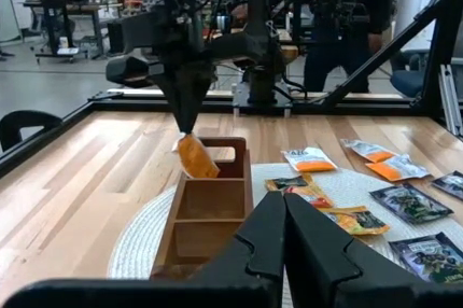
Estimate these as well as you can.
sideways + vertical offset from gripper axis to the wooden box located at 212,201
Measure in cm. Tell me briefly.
Move the gripper 5.9 cm left and 12.7 cm down.
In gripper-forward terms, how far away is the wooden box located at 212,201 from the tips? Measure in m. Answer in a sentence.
The forward distance from the fingertips along the approach axis to the wooden box located at 212,201 is 0.242 m.
